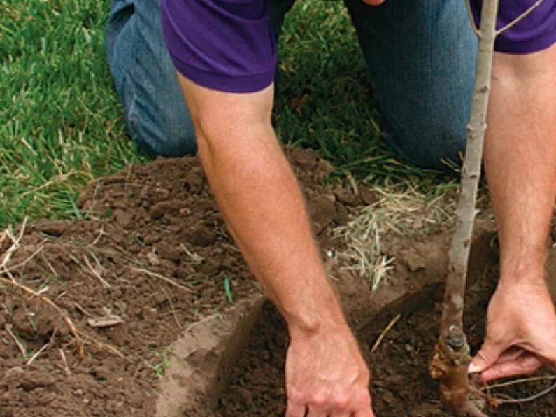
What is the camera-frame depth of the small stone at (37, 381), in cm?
236.9
